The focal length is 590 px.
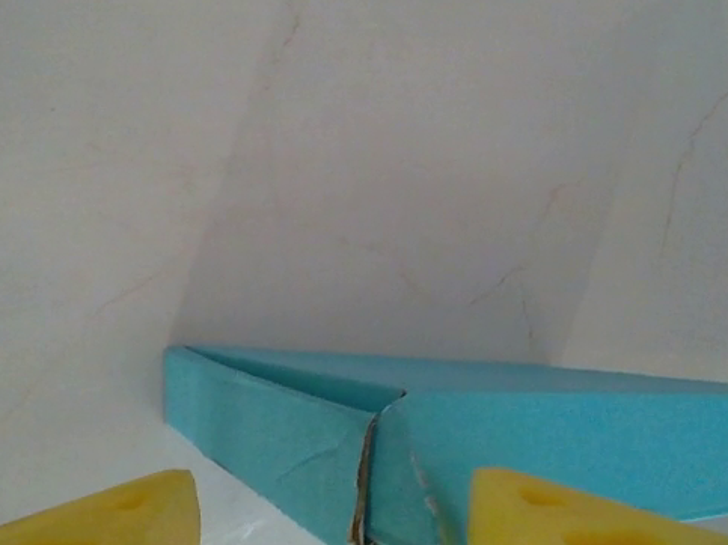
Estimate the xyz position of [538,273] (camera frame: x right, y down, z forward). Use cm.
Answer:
(9.0, 0.0, 31.4)

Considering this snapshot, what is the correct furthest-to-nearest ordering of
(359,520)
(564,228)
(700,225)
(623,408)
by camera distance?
(700,225) > (564,228) > (623,408) > (359,520)

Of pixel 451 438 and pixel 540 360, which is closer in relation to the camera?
pixel 451 438

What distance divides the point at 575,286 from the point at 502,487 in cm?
26.5

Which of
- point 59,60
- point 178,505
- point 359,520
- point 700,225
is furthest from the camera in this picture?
point 700,225

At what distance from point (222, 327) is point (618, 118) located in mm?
263

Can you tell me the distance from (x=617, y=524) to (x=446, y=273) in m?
0.21

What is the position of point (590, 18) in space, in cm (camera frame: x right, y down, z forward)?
(12.6, -14.2, 33.9)

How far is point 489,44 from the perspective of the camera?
0.30 meters

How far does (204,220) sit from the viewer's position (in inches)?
8.54

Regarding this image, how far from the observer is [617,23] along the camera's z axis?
1.157 feet

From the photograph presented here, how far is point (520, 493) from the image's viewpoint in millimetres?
82

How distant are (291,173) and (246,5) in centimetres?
6.7

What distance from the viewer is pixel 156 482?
8.3 cm

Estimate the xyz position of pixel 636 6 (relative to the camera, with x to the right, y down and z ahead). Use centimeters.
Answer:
(16.2, -15.8, 36.3)

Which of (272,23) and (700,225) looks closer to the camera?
(272,23)

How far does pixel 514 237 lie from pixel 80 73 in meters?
0.21

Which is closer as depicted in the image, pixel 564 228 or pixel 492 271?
pixel 492 271

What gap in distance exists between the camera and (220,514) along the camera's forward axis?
21.8 centimetres

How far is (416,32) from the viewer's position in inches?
10.73

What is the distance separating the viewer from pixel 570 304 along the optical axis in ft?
1.07

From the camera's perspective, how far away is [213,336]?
0.22m

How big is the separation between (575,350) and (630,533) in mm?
269
